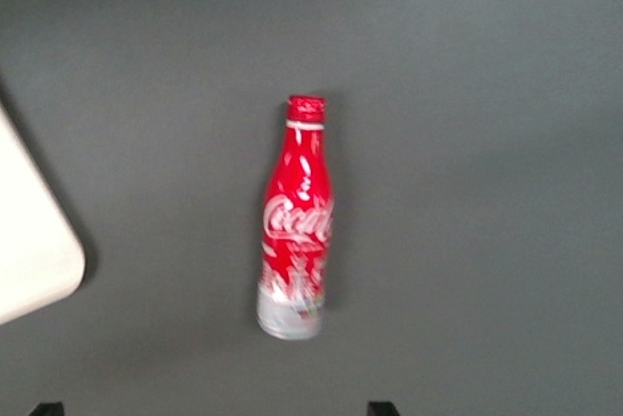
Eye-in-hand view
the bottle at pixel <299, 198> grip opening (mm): 52
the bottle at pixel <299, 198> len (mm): 188
